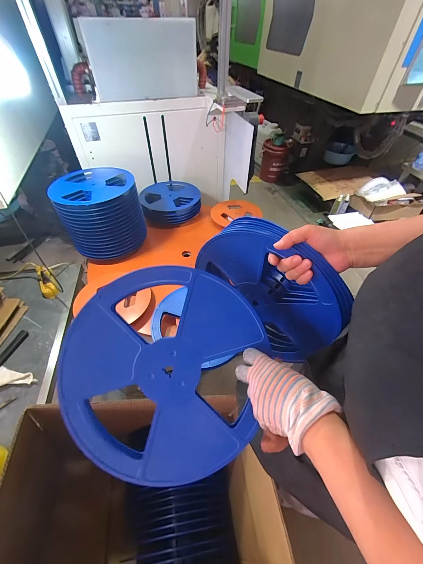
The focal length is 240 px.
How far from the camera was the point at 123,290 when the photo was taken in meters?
0.369

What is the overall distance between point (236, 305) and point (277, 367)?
0.110 metres

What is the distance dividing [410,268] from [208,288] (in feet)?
0.824

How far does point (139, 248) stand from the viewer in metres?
1.091

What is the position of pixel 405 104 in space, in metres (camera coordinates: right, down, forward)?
(1.403, -1.289, 1.731)

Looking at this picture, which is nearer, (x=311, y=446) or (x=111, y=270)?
(x=311, y=446)

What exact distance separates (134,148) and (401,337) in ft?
4.488

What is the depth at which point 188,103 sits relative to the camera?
113.5cm

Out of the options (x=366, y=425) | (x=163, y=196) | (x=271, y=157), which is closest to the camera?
(x=366, y=425)

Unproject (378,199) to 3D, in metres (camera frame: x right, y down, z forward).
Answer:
(1.350, -0.672, 1.935)

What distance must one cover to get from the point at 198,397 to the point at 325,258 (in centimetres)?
28.9

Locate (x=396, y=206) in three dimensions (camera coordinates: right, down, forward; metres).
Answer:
(1.423, -0.580, 1.841)

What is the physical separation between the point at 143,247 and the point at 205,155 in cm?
68.8

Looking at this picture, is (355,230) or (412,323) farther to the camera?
(355,230)

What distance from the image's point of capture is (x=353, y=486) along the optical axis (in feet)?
0.774

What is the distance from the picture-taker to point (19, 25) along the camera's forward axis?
0.760 meters

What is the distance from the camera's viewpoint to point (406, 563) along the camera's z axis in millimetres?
196

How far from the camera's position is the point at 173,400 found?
364 millimetres

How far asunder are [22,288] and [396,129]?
290.3cm

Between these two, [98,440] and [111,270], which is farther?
[111,270]

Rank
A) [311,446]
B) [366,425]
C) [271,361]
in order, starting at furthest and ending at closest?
[271,361], [311,446], [366,425]

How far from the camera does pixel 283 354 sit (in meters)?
0.529

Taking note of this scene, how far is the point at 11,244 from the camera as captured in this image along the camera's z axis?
1.669 metres
